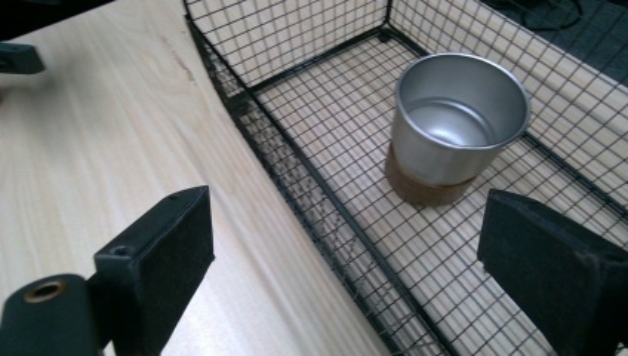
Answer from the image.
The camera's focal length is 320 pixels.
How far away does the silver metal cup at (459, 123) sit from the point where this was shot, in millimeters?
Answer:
235 mm
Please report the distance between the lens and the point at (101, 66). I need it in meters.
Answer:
0.361 m
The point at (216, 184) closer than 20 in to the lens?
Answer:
yes
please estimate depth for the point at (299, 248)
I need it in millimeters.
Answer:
246 mm
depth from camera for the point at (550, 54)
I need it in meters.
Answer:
0.332 m
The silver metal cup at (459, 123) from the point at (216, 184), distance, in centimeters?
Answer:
20.0 cm
